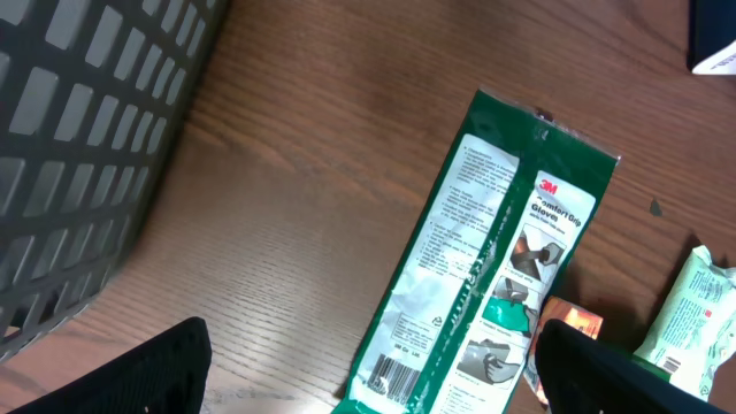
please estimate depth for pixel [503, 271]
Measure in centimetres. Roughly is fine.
Approximately 31cm.
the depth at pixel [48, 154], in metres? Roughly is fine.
0.16m or so.
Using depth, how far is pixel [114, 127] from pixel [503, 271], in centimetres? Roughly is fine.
About 29cm, straight-line.
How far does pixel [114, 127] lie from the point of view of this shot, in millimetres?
196mm, roughly.
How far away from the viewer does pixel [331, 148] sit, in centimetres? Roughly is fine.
Approximately 31cm.
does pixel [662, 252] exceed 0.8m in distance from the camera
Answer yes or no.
No
